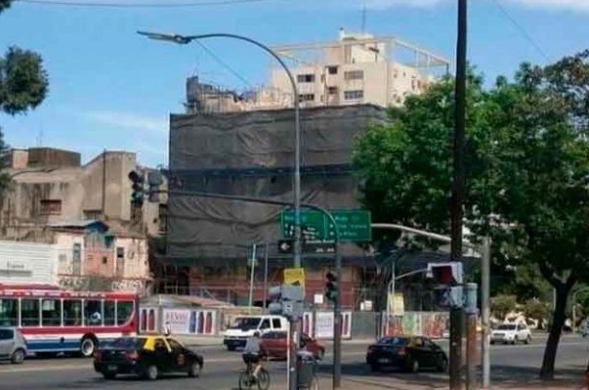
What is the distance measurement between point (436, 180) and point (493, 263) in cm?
389

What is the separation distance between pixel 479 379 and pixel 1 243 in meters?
37.4

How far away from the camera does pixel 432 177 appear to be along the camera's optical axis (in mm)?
45354

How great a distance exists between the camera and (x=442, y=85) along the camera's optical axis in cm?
4657

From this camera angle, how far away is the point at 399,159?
4638 centimetres

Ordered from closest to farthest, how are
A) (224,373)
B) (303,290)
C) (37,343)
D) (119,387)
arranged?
(303,290) → (119,387) → (224,373) → (37,343)

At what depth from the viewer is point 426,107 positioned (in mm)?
46357

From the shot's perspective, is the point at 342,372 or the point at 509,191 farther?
the point at 342,372

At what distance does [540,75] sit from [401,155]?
787 centimetres

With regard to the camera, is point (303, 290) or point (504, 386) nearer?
point (303, 290)

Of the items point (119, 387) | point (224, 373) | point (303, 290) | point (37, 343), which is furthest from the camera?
point (37, 343)

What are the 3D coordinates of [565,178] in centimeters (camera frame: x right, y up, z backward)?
(838, 51, -4243)

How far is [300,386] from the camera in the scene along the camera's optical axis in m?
37.0

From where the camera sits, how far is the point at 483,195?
4339 cm

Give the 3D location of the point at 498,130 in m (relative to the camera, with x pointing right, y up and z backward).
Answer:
(6.48, 2.05, -43.45)

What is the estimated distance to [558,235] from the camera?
1676 inches

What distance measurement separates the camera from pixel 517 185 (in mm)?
42910

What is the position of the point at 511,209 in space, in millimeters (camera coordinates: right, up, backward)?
(6900, -466, -43607)

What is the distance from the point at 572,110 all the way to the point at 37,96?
16667mm

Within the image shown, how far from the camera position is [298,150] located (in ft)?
130

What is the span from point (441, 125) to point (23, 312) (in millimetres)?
21047

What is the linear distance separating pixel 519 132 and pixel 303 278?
58.1 feet
